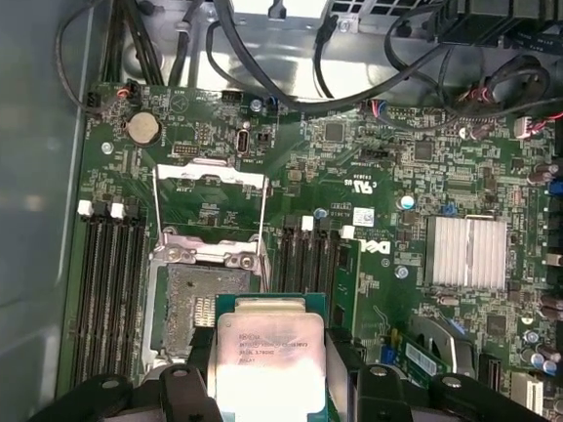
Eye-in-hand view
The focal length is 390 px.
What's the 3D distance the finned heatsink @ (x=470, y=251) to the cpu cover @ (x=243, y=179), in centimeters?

14.6 centimeters

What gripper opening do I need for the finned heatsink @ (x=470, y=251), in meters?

0.047 meters

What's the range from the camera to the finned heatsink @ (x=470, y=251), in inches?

9.2 inches

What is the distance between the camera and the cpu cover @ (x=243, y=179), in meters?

0.249 meters

